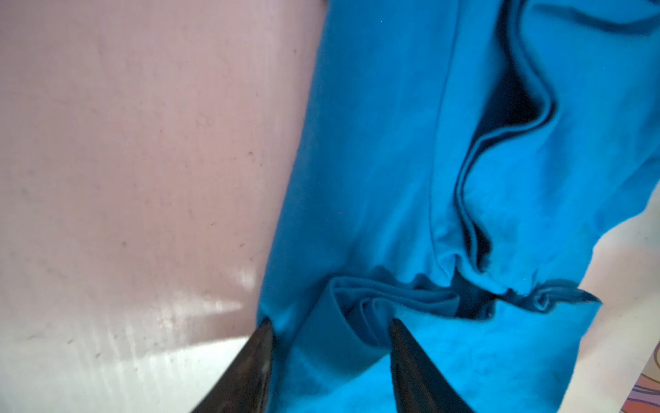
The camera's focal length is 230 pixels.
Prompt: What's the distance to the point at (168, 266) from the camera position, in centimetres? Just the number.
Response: 8

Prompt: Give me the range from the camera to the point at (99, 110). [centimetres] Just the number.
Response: 6

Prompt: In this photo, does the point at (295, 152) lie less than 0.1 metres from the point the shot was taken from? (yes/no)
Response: Yes.

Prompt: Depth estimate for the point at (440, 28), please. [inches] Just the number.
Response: 3

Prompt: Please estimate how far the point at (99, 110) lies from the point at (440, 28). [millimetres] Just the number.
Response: 101

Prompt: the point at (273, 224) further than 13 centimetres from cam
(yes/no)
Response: No.

